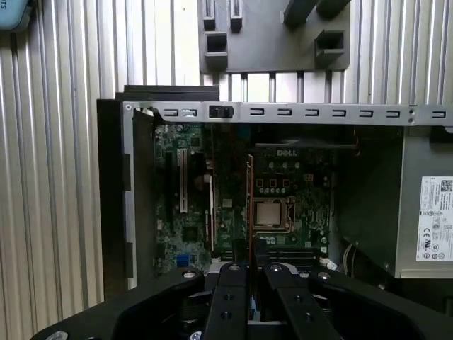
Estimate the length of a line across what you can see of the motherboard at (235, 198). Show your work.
True size ≈ 24.4 cm
Edge pixels: (156, 198), (330, 198)
Size in pixels = 330 - 156 = 174 px
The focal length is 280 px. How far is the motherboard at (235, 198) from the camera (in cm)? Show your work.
Depth = focal length * true size / size in pixels = 280 * 24.4 / 174 = 39.3 cm
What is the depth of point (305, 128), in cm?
24.4
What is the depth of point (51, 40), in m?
0.378
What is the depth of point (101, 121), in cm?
22.6
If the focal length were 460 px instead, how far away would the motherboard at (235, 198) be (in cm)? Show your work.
Depth = focal length * true size / size in pixels = 460 * 24.4 / 174 = 64.5 cm
